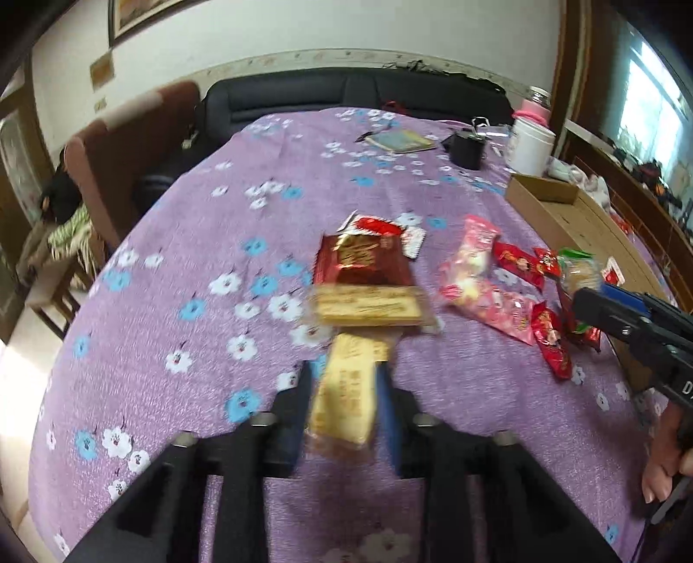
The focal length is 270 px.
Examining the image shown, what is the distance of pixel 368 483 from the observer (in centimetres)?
11.7

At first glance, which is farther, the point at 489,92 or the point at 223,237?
the point at 489,92

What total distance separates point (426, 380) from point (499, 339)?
0.071m

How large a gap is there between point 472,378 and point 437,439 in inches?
4.13

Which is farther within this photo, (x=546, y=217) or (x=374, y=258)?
(x=546, y=217)

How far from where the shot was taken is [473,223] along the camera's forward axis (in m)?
0.246

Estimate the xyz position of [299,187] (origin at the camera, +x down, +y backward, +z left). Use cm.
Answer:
(-13.2, -29.3, 5.1)

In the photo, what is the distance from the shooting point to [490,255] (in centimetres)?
21.1

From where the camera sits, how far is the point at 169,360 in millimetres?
155

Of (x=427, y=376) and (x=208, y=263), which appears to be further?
(x=208, y=263)

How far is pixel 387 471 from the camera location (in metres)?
0.121

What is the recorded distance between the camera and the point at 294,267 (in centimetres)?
21.4

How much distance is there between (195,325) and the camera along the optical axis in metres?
0.175

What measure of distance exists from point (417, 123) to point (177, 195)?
49.9cm

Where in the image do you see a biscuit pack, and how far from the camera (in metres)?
(344,401), 0.137 metres

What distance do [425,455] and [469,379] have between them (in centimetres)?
10.6

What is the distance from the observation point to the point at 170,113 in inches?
37.78

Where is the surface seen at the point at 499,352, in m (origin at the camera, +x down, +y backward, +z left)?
(0.039, -0.167, -0.114)
